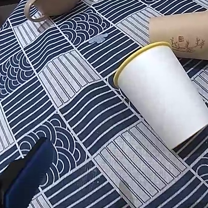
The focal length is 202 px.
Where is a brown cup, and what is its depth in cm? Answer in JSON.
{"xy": [185, 35], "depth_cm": 22.3}
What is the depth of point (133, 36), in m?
0.30
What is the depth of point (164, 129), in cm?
17.5
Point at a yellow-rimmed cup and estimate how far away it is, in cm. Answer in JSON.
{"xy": [164, 94], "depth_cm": 17.8}
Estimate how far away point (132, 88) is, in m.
0.19
